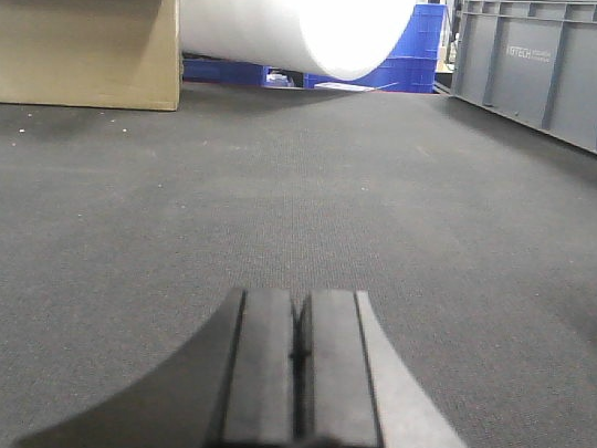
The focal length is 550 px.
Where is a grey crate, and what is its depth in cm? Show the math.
Position in the image: (561, 68)
Opposite edges: (552, 134), (555, 3)
Size in the image = sqrt((555 - 552)**2 + (134 - 3)**2) = 131 px
True size ~ 22.1 cm
Distance = focal length * true size / size in the image = 550 * 22.1 / 131 = 92.8 cm
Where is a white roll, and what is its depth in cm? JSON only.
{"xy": [317, 21], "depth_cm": 106.3}
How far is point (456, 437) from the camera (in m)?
0.070
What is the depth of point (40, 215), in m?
0.527
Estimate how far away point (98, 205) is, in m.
0.560
